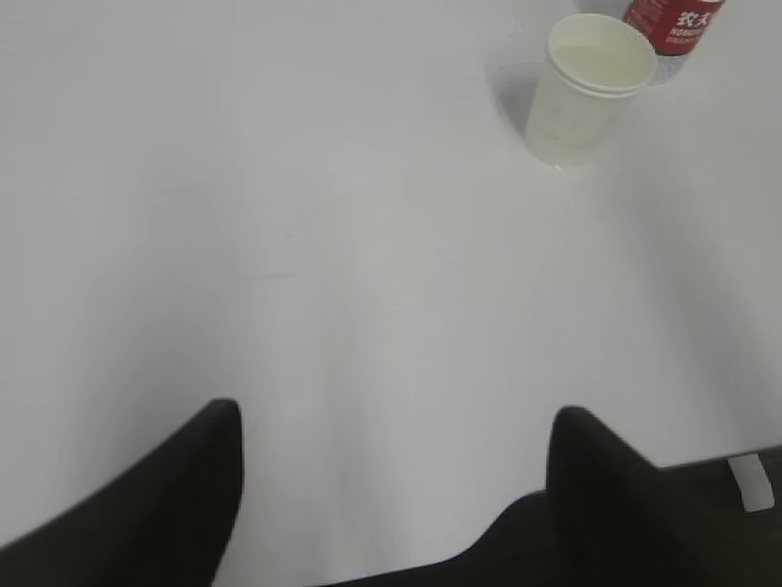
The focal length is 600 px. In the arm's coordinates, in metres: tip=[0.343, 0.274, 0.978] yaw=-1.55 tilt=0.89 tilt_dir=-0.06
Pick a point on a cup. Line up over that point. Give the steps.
Cup: at (585, 89)
Going straight down, the gripper lands at: (354, 544)
Gap right in the picture ≈ 0.130 m
Gap up in the picture ≈ 0.251 m
Picture right, in the arm's axes = (cos(yaw), sin(yaw)) = (cos(-1.55), sin(-1.55)) = (0.021, -1.000)
Picture up, in the arm's axes = (-sin(yaw), cos(yaw)) = (1.000, 0.021)
Move = gap right × picture right + gap up × picture up = 0.130 × (0.021, -1.000) + 0.251 × (1.000, 0.021) = (0.254, -0.125) m
Goal = tip + move = (0.343, 0.274) + (0.254, -0.125) = (0.597, 0.149) m
Length of the move = √(0.254² + (-0.125)²) = 0.283 m
Lined up before the move (within 0.02 m)? 0.283 ≥ 0.02, so no
